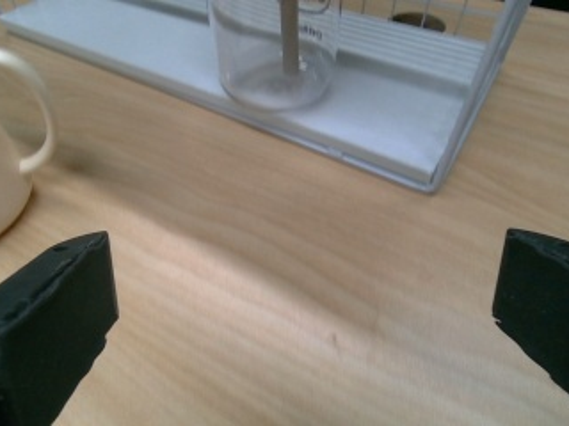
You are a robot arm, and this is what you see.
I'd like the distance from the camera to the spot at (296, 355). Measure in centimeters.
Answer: It's roughly 16cm from the lens.
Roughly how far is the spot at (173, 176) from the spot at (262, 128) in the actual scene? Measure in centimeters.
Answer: The distance is about 6cm.
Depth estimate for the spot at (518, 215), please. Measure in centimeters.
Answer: 20cm from the camera.
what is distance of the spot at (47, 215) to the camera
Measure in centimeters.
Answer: Its depth is about 20cm.
